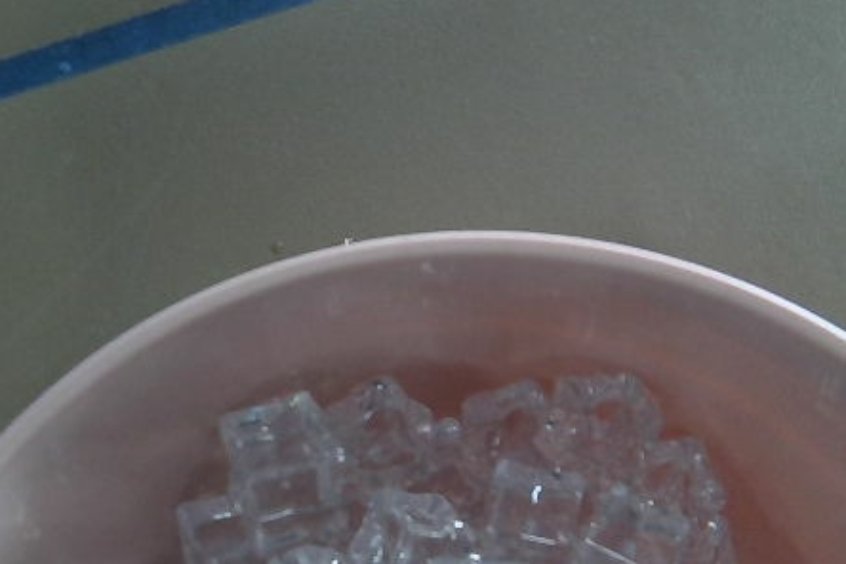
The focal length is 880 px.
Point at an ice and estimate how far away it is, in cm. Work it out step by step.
Pixel: (534, 505)
Endpoints: (522, 560), (542, 469)
Apparent size = √((542 − 522)² + (560 − 469)²) = 93 px
True size ≈ 2.0 cm
Distance from the camera = focal length × true size / apparent size = 880 × 2.0 / 93 = 18.9 cm
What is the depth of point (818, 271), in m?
0.22
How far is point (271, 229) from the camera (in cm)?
23.1
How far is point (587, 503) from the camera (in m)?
0.19
